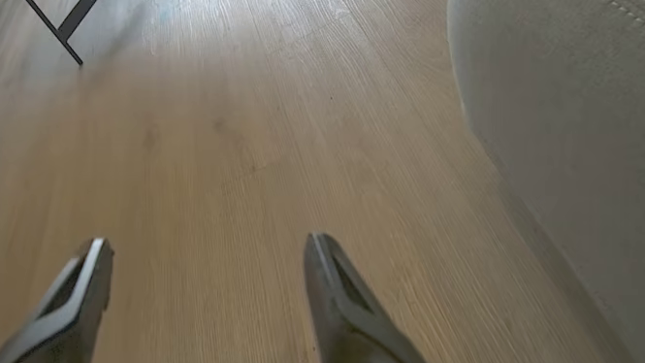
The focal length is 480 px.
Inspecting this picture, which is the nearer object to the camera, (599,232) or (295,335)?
(599,232)

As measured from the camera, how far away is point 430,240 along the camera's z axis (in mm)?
610

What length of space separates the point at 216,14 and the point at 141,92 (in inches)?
10.76

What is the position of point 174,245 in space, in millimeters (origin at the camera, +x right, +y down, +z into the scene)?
(-231, 102, 734)

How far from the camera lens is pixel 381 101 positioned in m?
0.773

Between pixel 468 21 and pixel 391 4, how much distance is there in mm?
525

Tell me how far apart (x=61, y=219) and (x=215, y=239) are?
38.9 centimetres

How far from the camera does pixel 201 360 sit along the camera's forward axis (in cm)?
60.1

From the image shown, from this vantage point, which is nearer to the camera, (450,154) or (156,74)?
(450,154)

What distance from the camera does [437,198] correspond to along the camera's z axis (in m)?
0.642

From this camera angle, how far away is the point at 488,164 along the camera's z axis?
64.8cm

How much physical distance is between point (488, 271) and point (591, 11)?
0.330m

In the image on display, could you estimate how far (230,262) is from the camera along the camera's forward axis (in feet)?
2.228

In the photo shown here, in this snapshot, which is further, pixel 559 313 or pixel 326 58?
pixel 326 58

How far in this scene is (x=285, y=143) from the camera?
78.9cm

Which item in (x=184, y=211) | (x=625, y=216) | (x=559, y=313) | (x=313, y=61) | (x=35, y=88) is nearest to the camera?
(x=625, y=216)

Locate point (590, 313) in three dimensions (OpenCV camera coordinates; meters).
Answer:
(0.243, 0.122, 0.517)

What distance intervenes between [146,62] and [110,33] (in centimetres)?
31.1

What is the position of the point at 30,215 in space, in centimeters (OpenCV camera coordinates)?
(-61.6, 7.7, 91.9)

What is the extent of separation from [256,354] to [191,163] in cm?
38.3

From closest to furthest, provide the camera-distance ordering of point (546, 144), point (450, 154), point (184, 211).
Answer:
point (546, 144) → point (450, 154) → point (184, 211)

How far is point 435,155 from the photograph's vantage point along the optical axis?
68.3 centimetres

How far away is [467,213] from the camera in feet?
2.031
